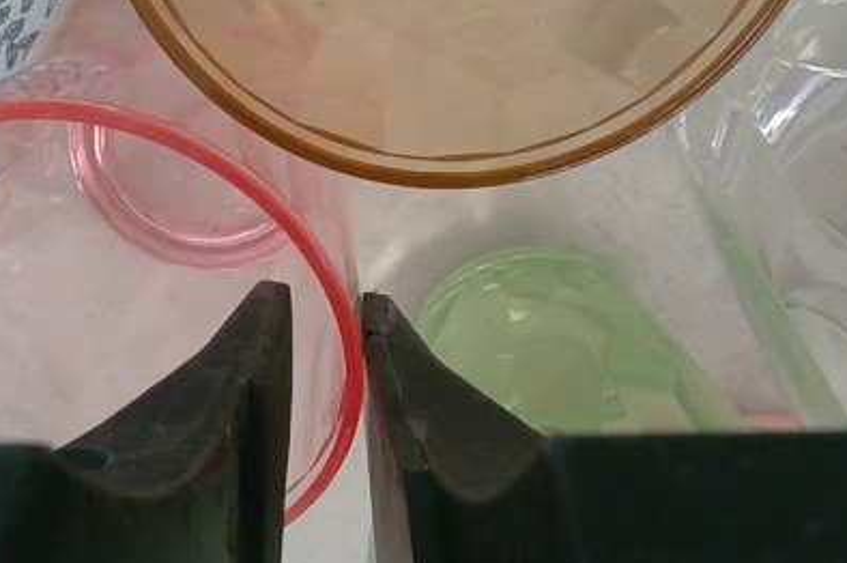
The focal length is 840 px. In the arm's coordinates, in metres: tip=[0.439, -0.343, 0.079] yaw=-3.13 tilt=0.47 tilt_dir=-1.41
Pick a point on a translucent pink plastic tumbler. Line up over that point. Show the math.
Translucent pink plastic tumbler: at (39, 250)
Where the gripper would land: (345, 175)
Error right in the picture ≈ -0.080 m
Error up in the picture ≈ -0.022 m
Picture right, in the arm's axes = (cos(yaw), sin(yaw)) = (cos(-3.13), sin(-3.13)) = (-1.000, -0.012)
Picture up, in the arm's axes = (-sin(yaw), cos(yaw)) = (0.012, -1.000)
Move = error right * picture right + error up * picture up = -0.080 * (-1.000, -0.012) + (-0.022) * (0.012, -1.000) = (0.080, 0.023) m
New position = tip + move = (0.439, -0.343) + (0.080, 0.023) = (0.519, -0.320) m
Distance to move = sqrt(0.080^2 + 0.023^2) = 0.083 m
Already lined up (within 0.02 m)? 0.083 >= 0.02, so no
